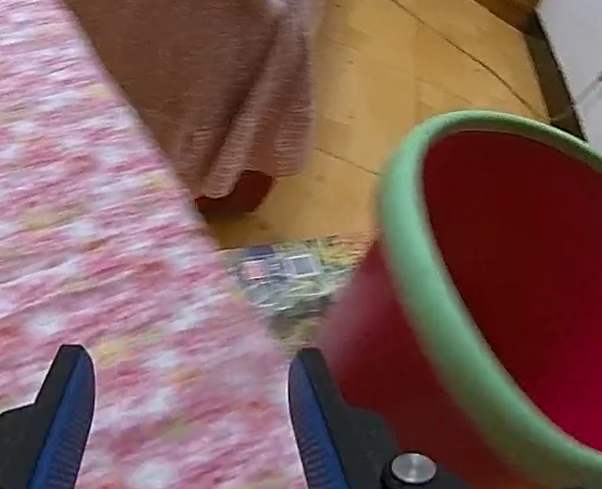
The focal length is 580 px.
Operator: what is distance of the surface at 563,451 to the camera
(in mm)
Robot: around 218 mm
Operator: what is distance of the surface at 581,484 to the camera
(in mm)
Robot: around 228 mm
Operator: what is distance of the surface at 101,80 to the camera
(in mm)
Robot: around 284 mm
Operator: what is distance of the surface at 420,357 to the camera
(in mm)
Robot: around 265 mm
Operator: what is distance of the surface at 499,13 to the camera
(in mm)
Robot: around 2161 mm
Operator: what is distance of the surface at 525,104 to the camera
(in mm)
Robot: around 1743 mm
